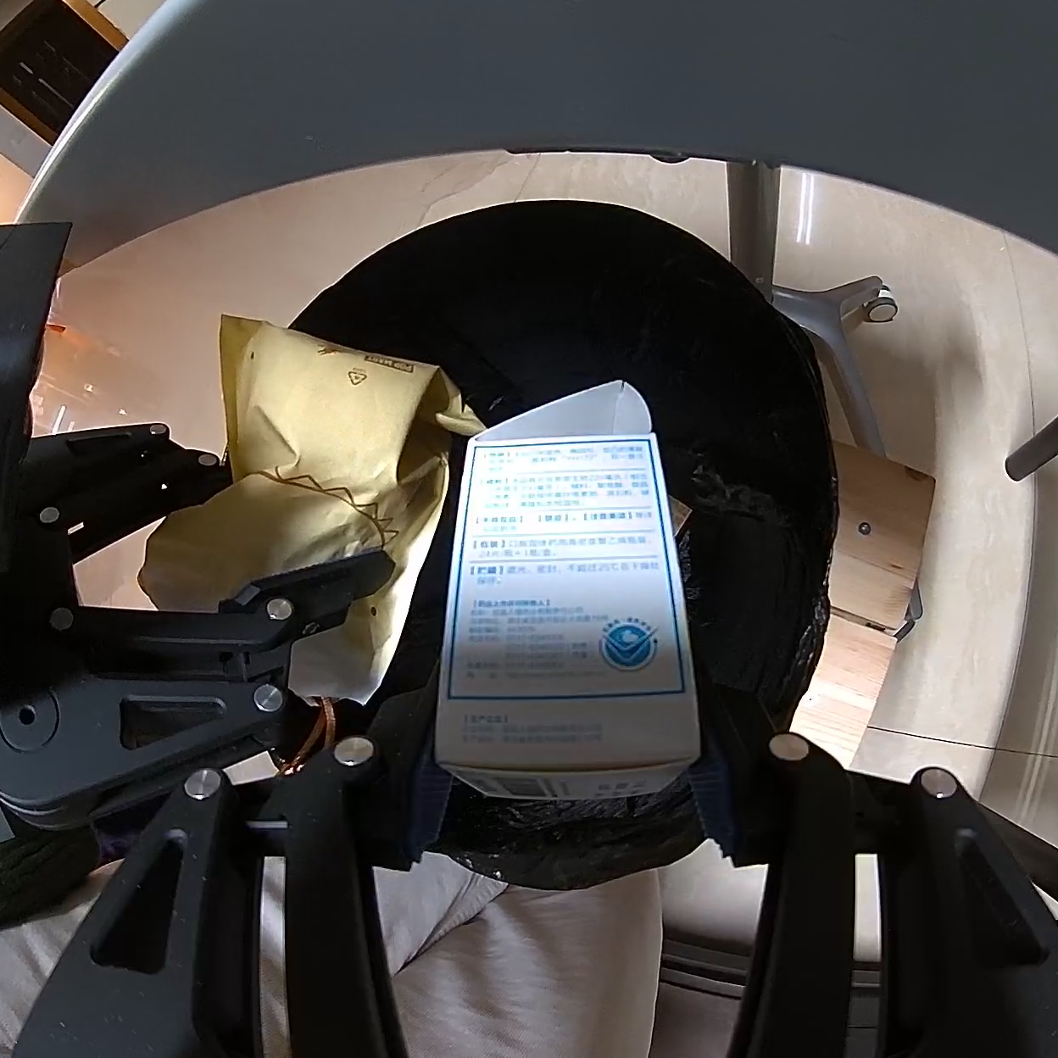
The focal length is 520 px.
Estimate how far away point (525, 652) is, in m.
0.086
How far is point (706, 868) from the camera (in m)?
0.669
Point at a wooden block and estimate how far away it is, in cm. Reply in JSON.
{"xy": [878, 533], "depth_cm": 33.2}
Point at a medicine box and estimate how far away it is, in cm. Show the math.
Pixel: (565, 584)
Edges: (447, 608), (682, 583)
Span in pixels = √((682 - 447)² + (608 - 583)²) = 236 px
True span ≈ 4.2 cm
Distance = focal length × true span / span in pixels = 520 × 4.2 / 236 = 9.3 cm
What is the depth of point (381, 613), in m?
0.132
